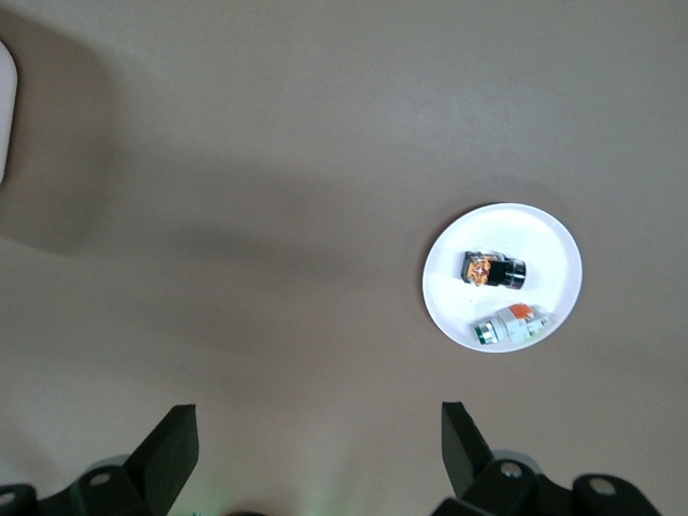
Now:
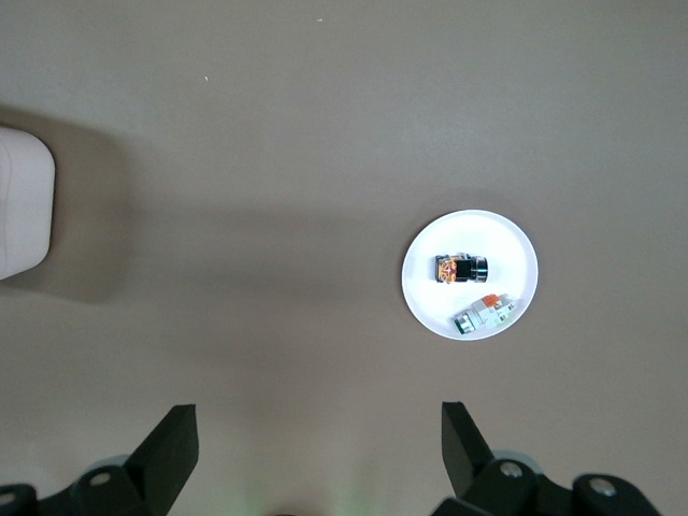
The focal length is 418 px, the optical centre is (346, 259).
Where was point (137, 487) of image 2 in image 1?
on the gripper
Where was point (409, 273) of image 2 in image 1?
[432, 267]
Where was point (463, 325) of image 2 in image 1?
[486, 334]
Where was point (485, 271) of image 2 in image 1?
[522, 277]
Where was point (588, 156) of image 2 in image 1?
[663, 160]
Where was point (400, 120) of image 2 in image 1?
[452, 84]
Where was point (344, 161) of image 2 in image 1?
[377, 124]
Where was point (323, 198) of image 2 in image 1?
[344, 164]
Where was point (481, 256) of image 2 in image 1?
[518, 259]
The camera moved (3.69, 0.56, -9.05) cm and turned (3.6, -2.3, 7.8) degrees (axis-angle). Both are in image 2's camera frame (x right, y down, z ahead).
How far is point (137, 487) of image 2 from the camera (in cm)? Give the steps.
Match in image 1: it moves with the camera, so can't triangulate
Depth ≈ 11.0 cm
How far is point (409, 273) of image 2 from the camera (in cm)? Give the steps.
Match in image 1: (432, 267)
Lens distortion: small
Without the rotation = (432, 267) rotated by (-3.6, 2.3, -7.8) degrees = (452, 280)
Disparity in x = 452 - 409 = 43 px
Pixels from centre = 452 - 346 = 106 px
Depth = (focal length · move right - pixels from centre · move ahead) / disparity = (418 · 3.69 - 106 · (-9.05)) / 43 = (1542.42 - (-959.3)) / 43 = 2501.72 / 43 = 58.2 cm
